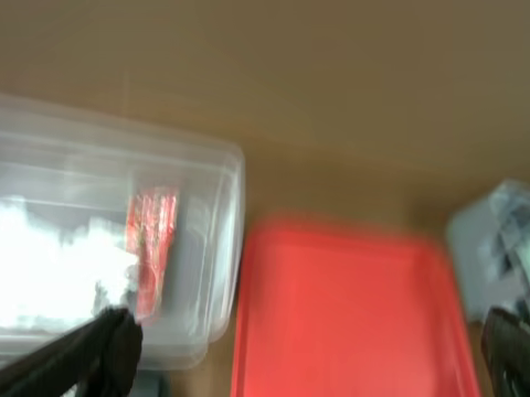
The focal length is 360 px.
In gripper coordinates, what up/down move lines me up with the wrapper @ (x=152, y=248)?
down by 5.6 in

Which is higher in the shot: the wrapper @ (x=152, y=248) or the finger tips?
the wrapper @ (x=152, y=248)

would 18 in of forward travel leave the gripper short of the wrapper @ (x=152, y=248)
no

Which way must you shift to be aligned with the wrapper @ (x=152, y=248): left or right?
left

